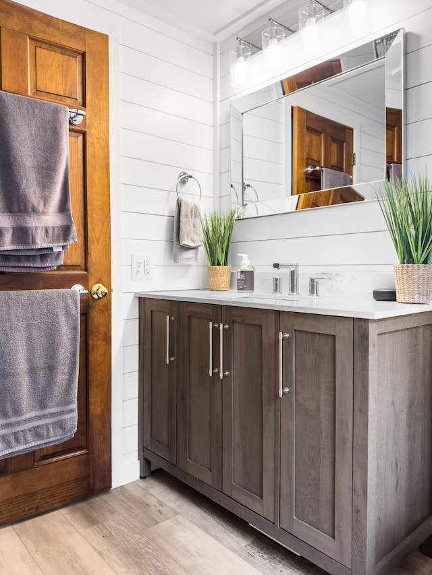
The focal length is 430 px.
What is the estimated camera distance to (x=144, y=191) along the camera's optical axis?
2117 mm

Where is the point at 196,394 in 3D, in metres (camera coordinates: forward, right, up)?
(1.81, -0.08, -0.45)

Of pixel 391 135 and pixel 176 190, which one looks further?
pixel 176 190

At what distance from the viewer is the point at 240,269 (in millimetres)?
2117

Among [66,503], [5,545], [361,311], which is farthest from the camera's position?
[66,503]

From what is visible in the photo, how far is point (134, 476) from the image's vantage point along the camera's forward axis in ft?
6.89

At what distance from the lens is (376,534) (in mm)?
1252

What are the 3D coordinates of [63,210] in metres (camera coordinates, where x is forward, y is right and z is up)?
(1.72, -0.61, 0.31)

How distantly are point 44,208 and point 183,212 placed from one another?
2.30 ft

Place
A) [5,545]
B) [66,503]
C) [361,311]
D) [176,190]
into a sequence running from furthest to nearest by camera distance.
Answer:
[176,190], [66,503], [5,545], [361,311]

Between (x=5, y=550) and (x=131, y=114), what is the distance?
188 cm

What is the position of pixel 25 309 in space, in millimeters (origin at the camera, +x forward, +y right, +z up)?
(1621, -715, -84)

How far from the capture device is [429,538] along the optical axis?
154 cm

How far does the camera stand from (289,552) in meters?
1.55

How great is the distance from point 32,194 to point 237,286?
1.03 m

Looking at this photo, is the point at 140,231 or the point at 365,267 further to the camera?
the point at 140,231

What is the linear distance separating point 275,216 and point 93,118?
0.95 metres

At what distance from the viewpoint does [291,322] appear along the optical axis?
1.39 metres

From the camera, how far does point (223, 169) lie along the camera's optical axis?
2.39 metres

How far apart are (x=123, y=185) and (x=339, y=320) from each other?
1.26 metres

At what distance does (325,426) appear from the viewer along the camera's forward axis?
1.31 m

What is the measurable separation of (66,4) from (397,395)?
2.01 m
